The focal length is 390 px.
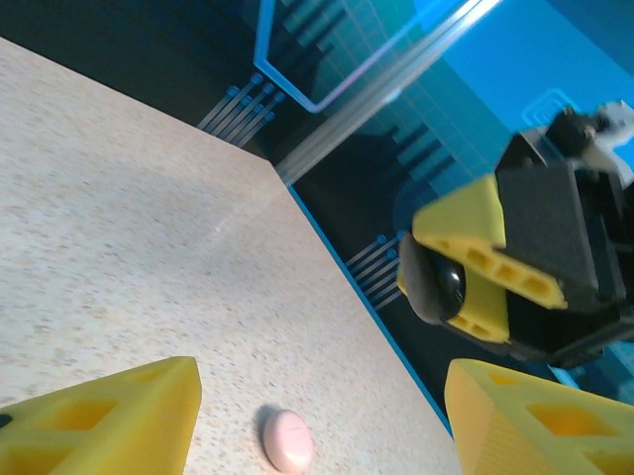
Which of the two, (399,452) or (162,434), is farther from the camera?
(399,452)

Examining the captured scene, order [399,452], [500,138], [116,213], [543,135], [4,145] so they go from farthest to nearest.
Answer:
[500,138] → [399,452] → [116,213] → [4,145] → [543,135]

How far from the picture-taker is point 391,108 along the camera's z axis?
0.811m

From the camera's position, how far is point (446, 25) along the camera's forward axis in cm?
74.6

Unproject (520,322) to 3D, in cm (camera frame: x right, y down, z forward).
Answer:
(10.7, 4.5, 20.1)

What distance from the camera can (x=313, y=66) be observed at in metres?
0.670

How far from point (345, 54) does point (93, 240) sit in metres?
0.553

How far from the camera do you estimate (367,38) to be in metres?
0.682

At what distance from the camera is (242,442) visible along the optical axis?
0.968 feet

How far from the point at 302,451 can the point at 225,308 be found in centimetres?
15.1

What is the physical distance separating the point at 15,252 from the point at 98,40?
0.301m

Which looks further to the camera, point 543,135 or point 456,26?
point 456,26

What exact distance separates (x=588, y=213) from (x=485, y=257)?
0.045 metres

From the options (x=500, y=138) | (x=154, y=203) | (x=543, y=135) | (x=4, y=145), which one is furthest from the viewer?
(x=500, y=138)

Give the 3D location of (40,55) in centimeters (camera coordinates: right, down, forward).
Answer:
(-29.7, -19.5, 41.0)

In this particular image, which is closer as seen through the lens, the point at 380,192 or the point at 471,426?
the point at 471,426

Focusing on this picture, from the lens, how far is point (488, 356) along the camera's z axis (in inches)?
27.58

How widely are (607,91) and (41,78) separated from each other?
827mm

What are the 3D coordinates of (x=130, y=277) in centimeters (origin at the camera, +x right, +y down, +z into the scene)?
(-15.2, 3.3, 31.2)

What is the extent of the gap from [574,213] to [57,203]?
34.0 cm

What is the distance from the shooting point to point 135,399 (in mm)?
71

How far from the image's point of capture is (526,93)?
706 millimetres

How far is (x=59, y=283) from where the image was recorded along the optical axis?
10.16 inches
